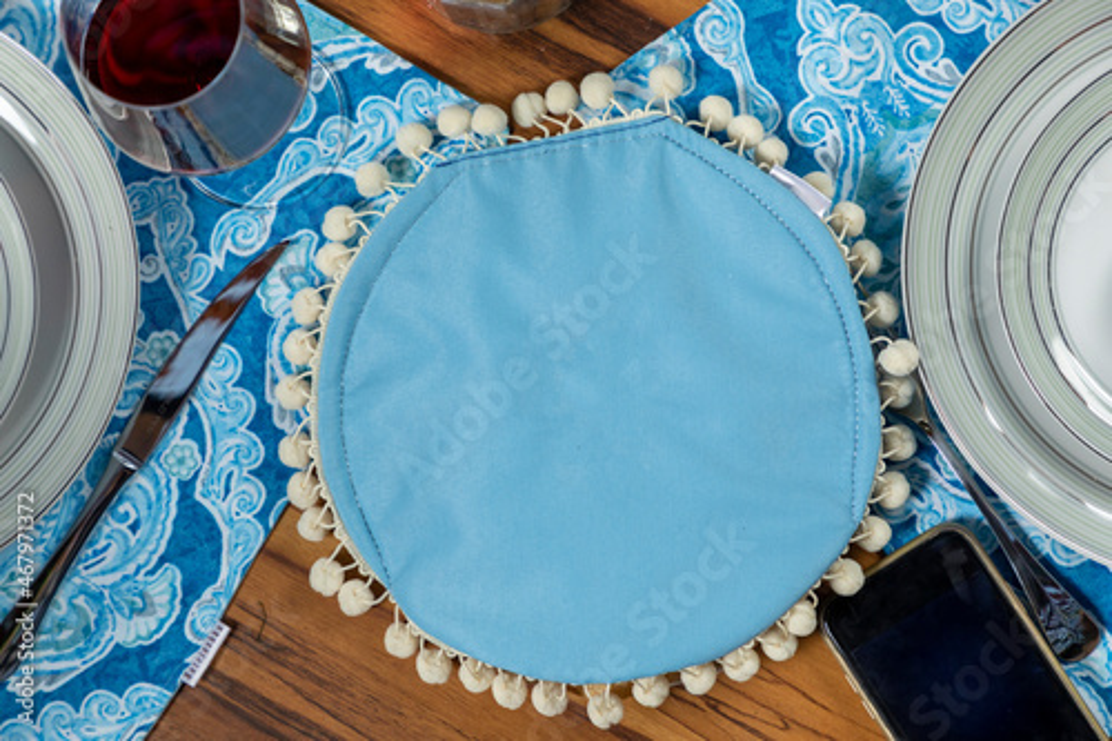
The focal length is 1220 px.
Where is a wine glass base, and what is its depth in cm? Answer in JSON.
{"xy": [292, 152], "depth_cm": 53.5}
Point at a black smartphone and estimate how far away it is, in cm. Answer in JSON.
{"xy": [950, 650], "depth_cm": 50.5}
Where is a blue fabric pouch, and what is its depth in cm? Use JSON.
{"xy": [599, 401], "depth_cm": 49.9}
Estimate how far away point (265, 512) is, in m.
0.54
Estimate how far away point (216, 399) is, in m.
0.54
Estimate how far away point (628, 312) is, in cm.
50.1
